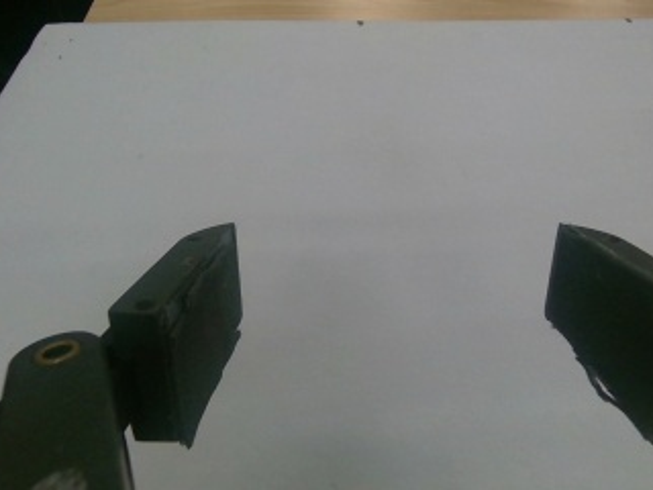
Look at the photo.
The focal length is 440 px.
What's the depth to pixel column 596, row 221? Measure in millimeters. 196 mm, roughly.
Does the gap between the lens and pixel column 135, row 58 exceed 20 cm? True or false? true
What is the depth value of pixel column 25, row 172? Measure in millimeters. It's roughly 210 mm from the lens.
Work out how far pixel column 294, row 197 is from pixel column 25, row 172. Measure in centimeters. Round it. Just about 13 cm.
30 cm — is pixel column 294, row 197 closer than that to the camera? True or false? true
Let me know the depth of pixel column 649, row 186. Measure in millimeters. Around 211 mm.
